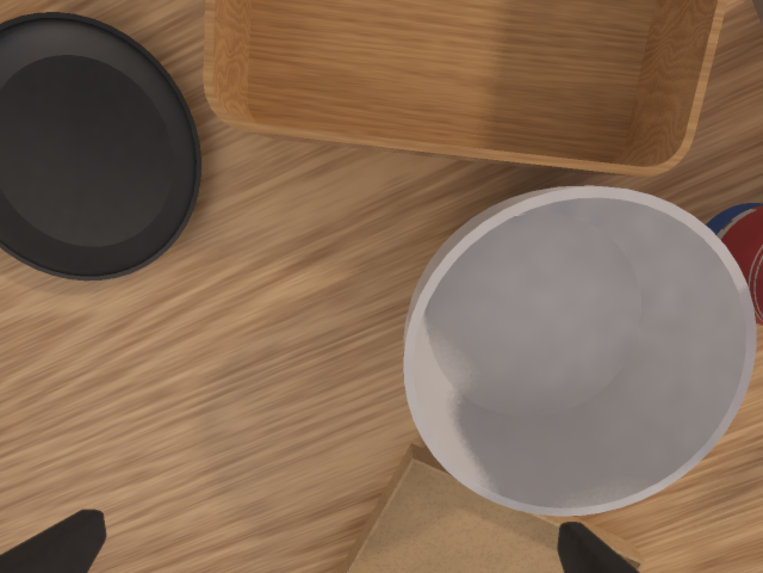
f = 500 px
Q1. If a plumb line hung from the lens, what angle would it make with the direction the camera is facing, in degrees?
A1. 14 deg

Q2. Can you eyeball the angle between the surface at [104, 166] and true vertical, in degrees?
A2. 90 deg

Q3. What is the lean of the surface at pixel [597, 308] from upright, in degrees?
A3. 90 deg

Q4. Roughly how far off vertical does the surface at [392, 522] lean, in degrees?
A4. 90 deg

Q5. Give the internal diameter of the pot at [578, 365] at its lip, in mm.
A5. 150 millimeters

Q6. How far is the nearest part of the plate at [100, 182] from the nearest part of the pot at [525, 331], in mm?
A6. 130 millimeters

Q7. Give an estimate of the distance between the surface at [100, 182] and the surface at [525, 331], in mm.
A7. 258 millimeters

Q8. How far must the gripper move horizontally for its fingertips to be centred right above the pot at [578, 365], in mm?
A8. 101 millimeters

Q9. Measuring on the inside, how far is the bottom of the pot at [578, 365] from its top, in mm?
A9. 68 millimeters

